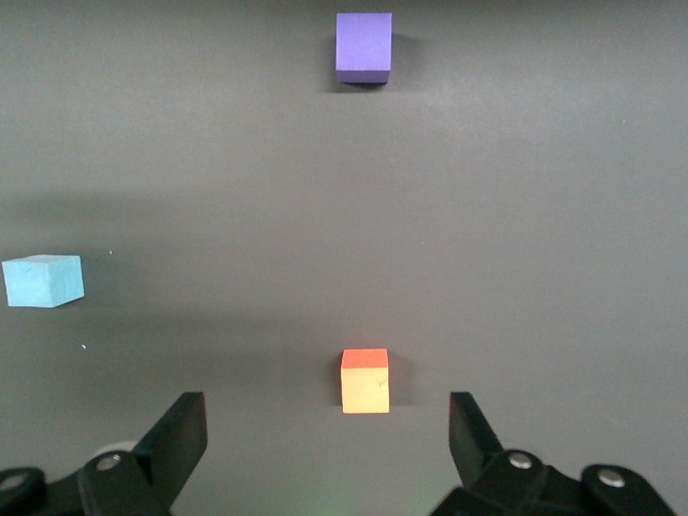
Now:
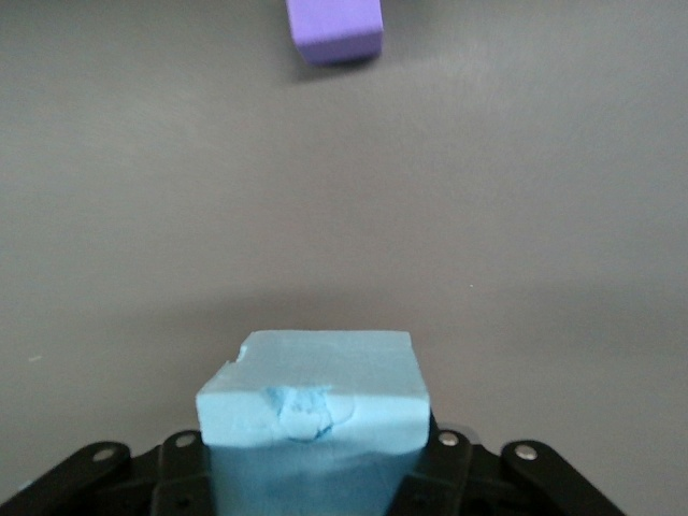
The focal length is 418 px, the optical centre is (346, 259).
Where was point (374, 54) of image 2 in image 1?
[383, 83]
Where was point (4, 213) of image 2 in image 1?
[111, 145]
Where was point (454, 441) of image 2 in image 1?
on the gripper
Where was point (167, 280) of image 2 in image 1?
[217, 209]
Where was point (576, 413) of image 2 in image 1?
[481, 342]
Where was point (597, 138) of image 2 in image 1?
[514, 159]
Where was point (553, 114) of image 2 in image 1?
[489, 139]
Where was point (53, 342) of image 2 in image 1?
[126, 242]
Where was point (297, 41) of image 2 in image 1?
[337, 68]
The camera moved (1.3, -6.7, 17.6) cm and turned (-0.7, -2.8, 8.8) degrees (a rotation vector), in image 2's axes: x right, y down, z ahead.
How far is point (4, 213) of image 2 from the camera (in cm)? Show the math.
In image 1: (111, 145)
Lens distortion: small
Without the rotation = (111, 145) rotated by (0.7, 2.8, -8.8) degrees = (122, 178)
Parallax in x = 122 - 4 = 118 px
Pixels from centre = 122 - 346 = -224 px
Depth = (focal length * move right - pixels from centre * move ahead) / parallax = (418 * 1.3 - (-224) * 17.6) / 118 = (543.4 - (-3942.4)) / 118 = 4485.8 / 118 = 38.0 cm
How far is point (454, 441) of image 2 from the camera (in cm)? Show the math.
In image 1: it moves with the camera, so can't triangulate
Depth ~ 11.2 cm
